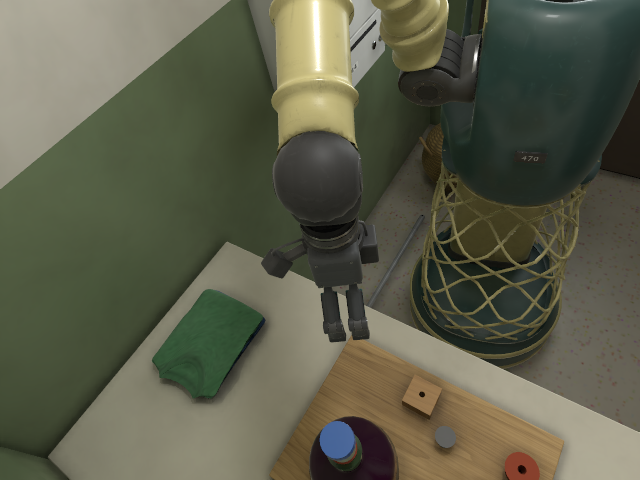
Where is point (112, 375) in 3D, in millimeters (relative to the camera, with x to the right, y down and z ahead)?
(-521, 340, 1090)

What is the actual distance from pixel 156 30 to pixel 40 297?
576 mm

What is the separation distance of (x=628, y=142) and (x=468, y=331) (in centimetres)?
121.9

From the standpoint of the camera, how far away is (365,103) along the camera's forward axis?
1.75 metres

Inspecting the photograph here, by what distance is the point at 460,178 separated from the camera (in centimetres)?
113.1

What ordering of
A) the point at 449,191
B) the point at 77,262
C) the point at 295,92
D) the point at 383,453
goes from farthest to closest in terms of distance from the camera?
1. the point at 449,191
2. the point at 77,262
3. the point at 383,453
4. the point at 295,92

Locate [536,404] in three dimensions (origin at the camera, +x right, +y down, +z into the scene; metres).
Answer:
(0.434, 0.329, 0.870)

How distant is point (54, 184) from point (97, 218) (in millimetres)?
119

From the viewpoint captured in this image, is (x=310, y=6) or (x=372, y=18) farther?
(x=372, y=18)

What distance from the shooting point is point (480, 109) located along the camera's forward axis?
2.884 feet

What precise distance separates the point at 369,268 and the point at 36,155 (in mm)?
1498

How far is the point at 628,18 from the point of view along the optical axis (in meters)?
0.70

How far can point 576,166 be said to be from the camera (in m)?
0.92

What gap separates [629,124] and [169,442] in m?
2.14

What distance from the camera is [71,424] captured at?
1.03 metres

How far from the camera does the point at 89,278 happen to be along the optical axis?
93.4 cm

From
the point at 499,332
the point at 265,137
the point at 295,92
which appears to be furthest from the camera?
the point at 499,332

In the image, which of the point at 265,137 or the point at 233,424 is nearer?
the point at 233,424

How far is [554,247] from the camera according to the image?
6.351ft

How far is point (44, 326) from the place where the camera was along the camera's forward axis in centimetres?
88.3

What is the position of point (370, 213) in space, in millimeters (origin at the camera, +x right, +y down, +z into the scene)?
(259, -136, 2227)

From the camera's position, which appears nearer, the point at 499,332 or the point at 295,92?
the point at 295,92

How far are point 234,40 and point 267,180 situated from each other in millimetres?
434
